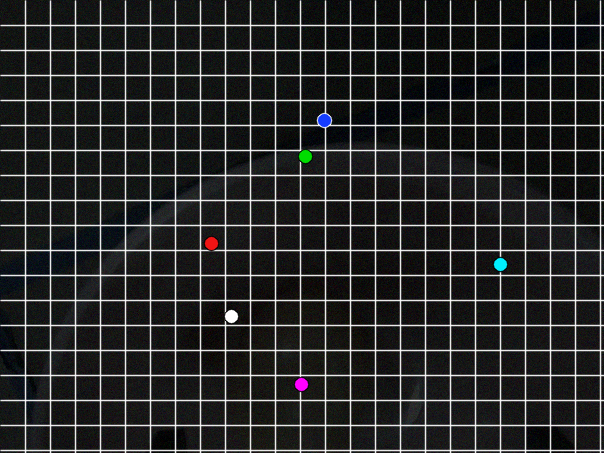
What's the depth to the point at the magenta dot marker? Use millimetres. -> The camera is 162 mm from the point at the magenta dot marker.
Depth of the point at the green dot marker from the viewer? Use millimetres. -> Approximately 150 mm.
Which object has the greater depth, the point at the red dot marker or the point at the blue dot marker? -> The point at the blue dot marker, it's more distant.
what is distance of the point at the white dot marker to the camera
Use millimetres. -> Estimated at 184 mm.
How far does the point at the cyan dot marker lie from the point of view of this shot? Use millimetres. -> 171 mm.
